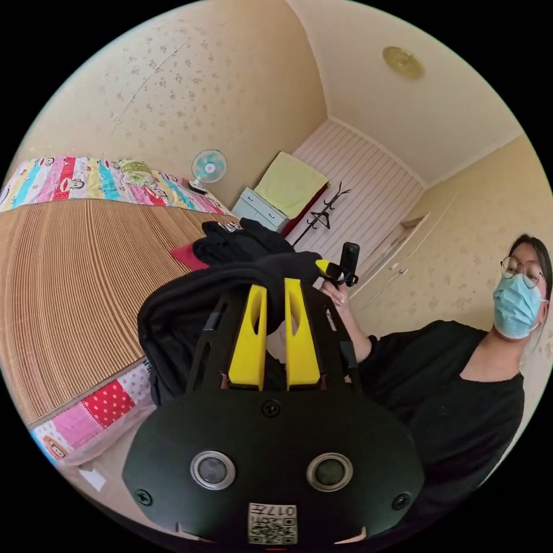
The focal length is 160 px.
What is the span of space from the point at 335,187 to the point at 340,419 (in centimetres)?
341.7

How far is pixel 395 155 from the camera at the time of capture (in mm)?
2182

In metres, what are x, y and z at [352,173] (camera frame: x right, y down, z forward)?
(1.420, -2.126, 2.542)

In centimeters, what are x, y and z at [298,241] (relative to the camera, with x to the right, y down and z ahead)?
(37.0, -80.0, 309.0)

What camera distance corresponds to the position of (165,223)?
801 millimetres

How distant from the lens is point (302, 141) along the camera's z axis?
2597 millimetres

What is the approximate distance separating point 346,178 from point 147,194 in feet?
10.390

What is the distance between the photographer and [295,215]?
270.3 centimetres

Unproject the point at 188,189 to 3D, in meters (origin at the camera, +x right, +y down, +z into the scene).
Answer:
(-1.030, -1.042, 1.475)

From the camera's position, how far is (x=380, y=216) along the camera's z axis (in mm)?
2616

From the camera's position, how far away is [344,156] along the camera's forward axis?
2492mm

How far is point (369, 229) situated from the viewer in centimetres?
272.8

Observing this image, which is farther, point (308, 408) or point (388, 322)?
point (388, 322)

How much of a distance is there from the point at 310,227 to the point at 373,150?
86.69 inches

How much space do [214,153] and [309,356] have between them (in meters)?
2.134

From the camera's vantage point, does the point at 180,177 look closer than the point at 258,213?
Yes

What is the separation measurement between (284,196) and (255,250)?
236.4 centimetres

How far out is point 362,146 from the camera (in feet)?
7.647

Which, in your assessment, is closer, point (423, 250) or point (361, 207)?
point (423, 250)

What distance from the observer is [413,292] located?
104.5cm

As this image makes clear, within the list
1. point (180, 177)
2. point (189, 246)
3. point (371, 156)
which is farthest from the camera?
point (371, 156)

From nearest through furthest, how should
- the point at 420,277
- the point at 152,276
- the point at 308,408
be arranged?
the point at 308,408
the point at 152,276
the point at 420,277

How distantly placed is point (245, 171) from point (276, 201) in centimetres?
76.1
